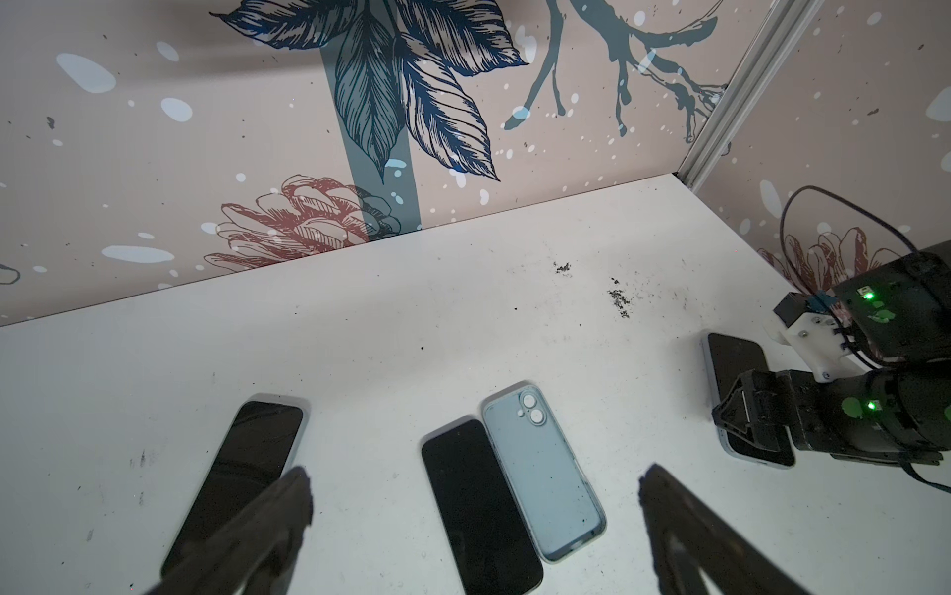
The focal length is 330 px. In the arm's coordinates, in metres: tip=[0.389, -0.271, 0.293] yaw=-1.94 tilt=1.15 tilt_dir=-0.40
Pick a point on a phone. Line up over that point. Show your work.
Phone: at (493, 552)
Going straight down, the gripper lands at: (450, 550)
Offset right in the image ≈ 0.039 m
Offset up in the image ≈ -0.002 m
Image right, in the arm's axes = (cos(yaw), sin(yaw)) = (cos(-1.94), sin(-1.94)) = (-0.361, -0.933)
Image up, in the arm's axes = (-sin(yaw), cos(yaw)) = (0.933, -0.361)
Move = offset right · image right + offset up · image up = 0.039 · (-0.361, -0.933) + (-0.002) · (0.933, -0.361) = (-0.016, -0.036) m
Goal = tip + move = (0.389, -0.271) + (-0.016, -0.036) = (0.373, -0.307) m
Distance to move = √((-0.016)² + (-0.036)²) = 0.039 m
Lined up before the move (within 0.02 m)? 0.039 ≥ 0.02, so no
